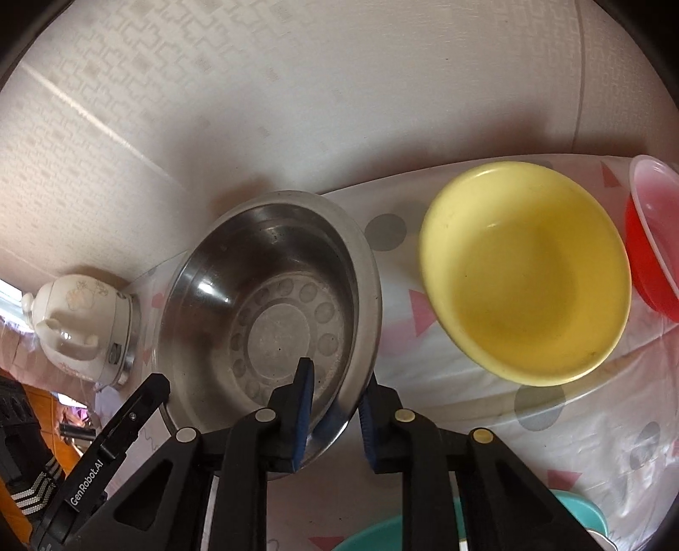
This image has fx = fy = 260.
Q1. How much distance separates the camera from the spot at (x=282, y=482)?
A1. 5.5 inches.

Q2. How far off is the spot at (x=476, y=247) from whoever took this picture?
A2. 5.1 inches.

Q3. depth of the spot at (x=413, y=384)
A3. 5.2 inches.

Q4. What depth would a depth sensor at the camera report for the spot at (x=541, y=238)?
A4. 4.5 inches.

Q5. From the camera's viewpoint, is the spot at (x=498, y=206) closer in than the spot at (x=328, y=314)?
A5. Yes.

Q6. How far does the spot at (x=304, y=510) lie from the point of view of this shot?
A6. 5.0 inches.

